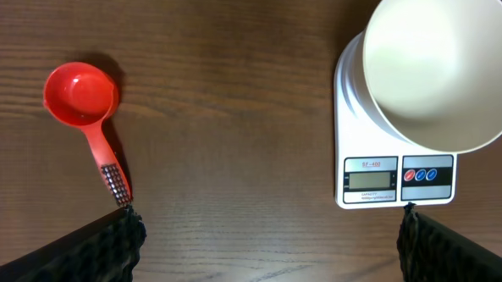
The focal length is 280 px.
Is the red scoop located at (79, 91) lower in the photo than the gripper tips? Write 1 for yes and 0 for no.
0
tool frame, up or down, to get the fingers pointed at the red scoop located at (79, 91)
down
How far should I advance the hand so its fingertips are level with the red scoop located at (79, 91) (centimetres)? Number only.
21.3
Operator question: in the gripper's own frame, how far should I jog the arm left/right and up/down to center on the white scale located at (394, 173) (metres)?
0.143 to the right, 0.117 down
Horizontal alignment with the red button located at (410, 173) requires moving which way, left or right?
right
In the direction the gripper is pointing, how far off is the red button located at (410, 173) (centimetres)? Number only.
20.1
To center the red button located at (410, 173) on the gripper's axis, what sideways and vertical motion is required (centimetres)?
16.5 to the right, 11.8 down
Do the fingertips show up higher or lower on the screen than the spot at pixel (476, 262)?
higher
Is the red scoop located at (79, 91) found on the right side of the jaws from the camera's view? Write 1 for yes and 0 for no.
0
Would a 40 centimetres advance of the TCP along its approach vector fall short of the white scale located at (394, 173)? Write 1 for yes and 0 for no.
0
